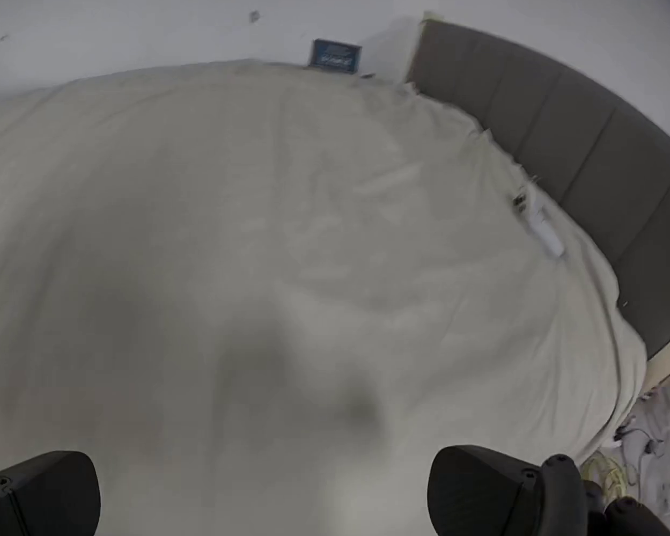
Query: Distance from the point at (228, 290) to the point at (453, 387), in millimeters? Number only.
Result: 192
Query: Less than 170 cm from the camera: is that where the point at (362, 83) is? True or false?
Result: true
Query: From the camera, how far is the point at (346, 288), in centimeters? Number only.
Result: 25.8
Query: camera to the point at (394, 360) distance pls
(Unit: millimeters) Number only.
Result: 223
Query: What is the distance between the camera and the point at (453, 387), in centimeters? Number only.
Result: 22.2
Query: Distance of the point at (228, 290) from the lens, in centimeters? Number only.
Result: 22.0
